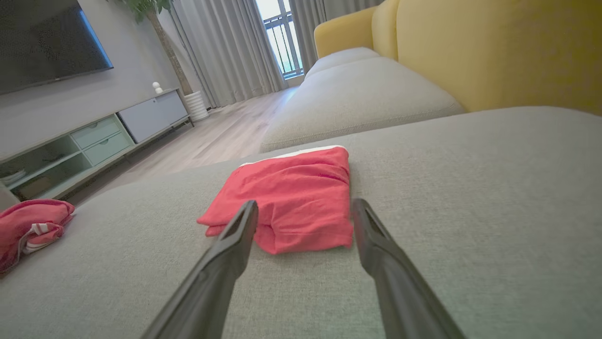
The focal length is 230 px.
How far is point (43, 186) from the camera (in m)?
1.659
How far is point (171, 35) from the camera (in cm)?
329.9
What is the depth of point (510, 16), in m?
0.403
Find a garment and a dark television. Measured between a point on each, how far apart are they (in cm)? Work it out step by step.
Garment: at (295, 182), depth: about 24.7 cm
Dark television: at (51, 48), depth: about 180.4 cm
Gap in the image plane: about 240.0 cm
Depth gap = 180.4 - 24.7 = 155.7 cm
Total distance = sqrt(gap in the image plane^2 + depth gap^2) = sqrt(240.0^2 + 155.7^2) = 286.1 cm
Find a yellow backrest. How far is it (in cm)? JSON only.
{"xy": [509, 52], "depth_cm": 43.2}
